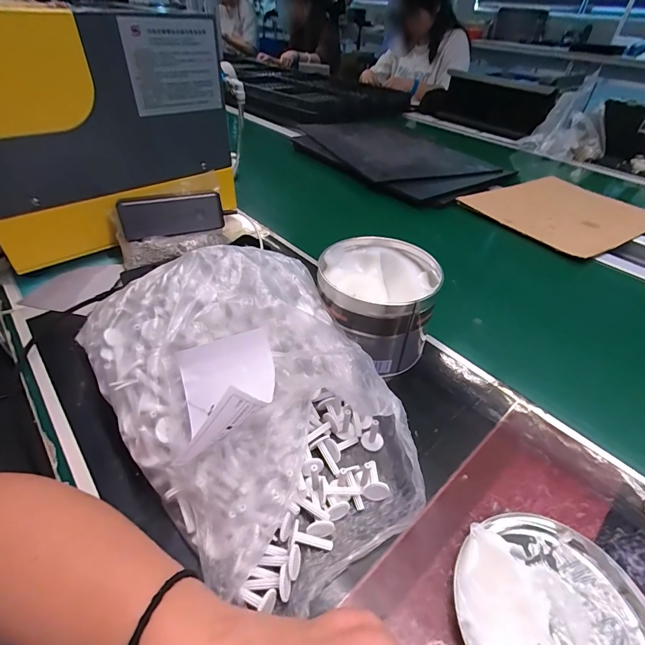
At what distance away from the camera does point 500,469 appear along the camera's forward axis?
32.5cm

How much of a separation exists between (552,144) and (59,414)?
1314mm

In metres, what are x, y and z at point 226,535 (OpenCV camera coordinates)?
(-0.068, 0.152, 0.264)

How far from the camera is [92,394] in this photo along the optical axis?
365 millimetres

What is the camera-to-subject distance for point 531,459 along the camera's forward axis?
13.25 inches

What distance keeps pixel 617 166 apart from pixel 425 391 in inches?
46.21

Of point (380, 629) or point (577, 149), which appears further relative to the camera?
point (577, 149)

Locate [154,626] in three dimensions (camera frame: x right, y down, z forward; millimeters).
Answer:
(-85, 154, 187)

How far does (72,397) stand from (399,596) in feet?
1.124

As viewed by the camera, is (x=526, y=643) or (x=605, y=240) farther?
(x=605, y=240)

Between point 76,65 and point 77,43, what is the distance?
7.6 centimetres

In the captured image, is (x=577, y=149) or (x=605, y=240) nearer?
(x=605, y=240)

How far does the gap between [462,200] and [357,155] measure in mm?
282

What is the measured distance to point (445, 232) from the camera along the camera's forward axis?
765mm

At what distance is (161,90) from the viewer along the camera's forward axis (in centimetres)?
49.6

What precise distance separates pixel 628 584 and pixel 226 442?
304 millimetres

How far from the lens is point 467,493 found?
309 millimetres

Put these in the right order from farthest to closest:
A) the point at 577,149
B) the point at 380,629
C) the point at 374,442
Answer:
the point at 577,149 → the point at 374,442 → the point at 380,629

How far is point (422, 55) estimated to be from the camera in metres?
1.690

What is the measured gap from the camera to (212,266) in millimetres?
345

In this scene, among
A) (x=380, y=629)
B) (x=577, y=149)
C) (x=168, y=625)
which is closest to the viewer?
(x=168, y=625)

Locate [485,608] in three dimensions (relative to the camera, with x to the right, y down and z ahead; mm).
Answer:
(104, 182, 237)

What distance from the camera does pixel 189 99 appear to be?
504 mm
